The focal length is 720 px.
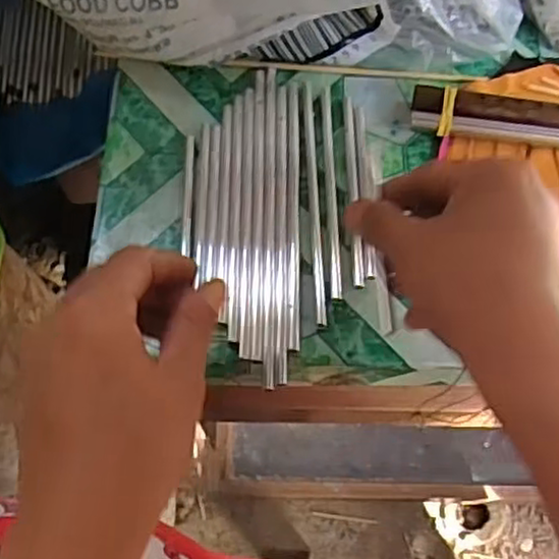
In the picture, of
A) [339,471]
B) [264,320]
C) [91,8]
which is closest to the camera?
[264,320]

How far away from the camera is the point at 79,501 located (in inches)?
9.69

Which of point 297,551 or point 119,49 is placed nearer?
point 119,49

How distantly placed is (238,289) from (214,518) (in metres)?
0.602

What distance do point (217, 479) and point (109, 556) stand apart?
2.039 ft

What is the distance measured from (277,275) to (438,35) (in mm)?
181

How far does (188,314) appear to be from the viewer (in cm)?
30.9

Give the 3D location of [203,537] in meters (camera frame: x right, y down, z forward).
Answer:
(-0.097, 0.329, 0.908)

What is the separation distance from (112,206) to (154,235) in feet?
0.106

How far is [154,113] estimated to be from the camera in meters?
0.444

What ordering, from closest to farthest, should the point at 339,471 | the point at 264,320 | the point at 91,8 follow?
the point at 264,320
the point at 91,8
the point at 339,471

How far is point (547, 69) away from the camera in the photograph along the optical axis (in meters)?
0.446

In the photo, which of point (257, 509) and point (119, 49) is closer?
point (119, 49)

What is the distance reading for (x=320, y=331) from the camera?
383 millimetres

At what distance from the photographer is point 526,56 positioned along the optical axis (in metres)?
0.454

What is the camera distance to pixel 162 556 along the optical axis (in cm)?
41.3

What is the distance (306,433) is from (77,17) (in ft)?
1.923

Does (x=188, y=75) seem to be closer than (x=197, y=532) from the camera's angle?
Yes

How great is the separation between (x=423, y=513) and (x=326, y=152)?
0.644 meters

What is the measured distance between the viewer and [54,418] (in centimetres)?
25.6

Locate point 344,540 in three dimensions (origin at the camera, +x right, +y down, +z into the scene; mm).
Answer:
(83, 330, 900)

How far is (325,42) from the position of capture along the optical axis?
17.54 inches

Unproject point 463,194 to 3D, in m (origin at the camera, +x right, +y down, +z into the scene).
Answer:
(0.074, -0.034, 0.289)
